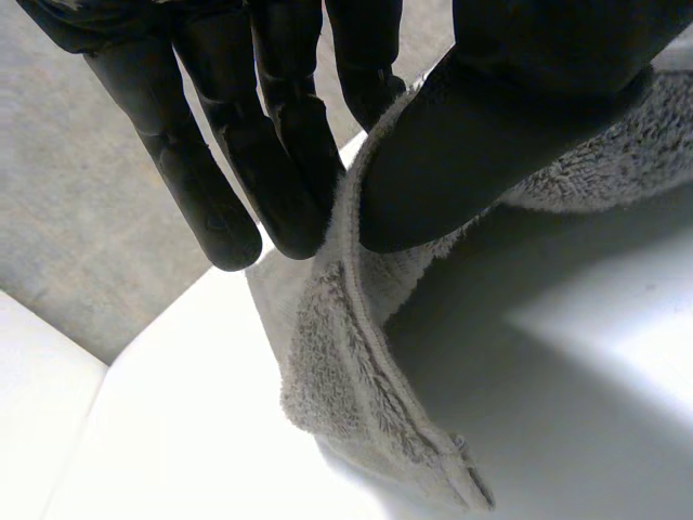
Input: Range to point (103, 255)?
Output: Around 61.1 cm
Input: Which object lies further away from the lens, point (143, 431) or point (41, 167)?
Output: Point (41, 167)
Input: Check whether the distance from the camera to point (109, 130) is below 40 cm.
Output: No
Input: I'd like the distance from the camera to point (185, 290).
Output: Around 65.6 cm
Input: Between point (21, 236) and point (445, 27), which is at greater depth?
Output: Point (445, 27)
